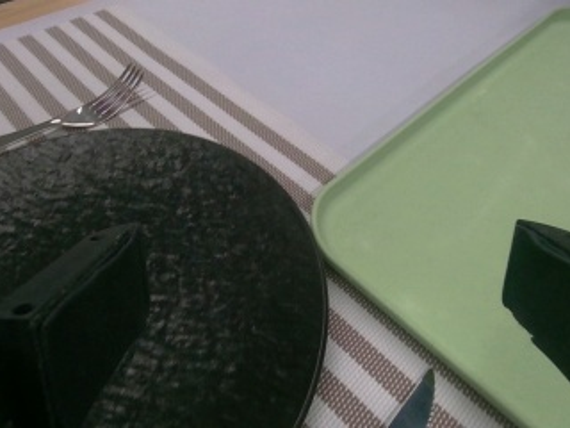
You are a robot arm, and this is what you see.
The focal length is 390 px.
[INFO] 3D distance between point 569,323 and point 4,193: 23.6 cm
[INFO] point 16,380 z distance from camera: 5.6 cm
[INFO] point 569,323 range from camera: 7.6 cm
